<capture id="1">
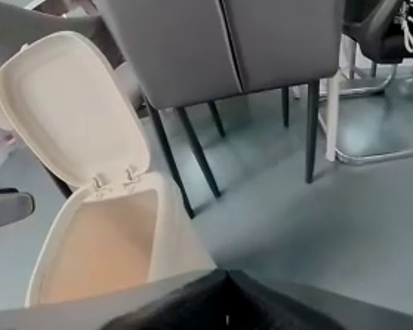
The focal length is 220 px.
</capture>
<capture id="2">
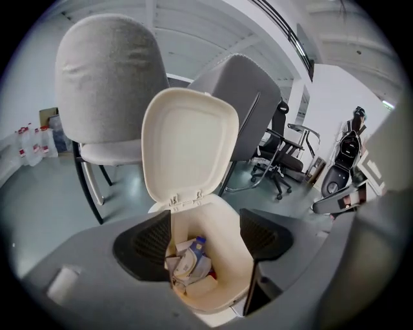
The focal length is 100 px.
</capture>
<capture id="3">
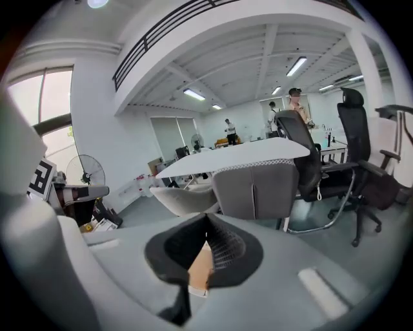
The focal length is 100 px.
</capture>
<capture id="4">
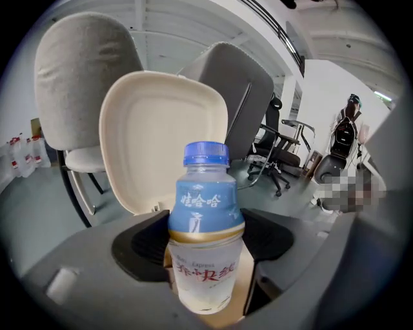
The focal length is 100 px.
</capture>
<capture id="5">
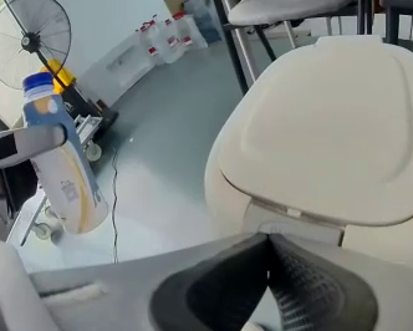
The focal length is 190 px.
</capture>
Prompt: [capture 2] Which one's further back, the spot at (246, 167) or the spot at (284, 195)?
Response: The spot at (246, 167) is further.

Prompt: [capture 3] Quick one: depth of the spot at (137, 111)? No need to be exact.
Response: Its depth is about 2600 millimetres.

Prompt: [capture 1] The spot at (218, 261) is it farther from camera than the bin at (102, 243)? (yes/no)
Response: Yes

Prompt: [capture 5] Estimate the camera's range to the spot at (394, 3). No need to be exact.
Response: Roughly 142 millimetres.

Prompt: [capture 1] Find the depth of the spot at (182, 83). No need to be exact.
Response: It's roughly 403 millimetres from the lens.

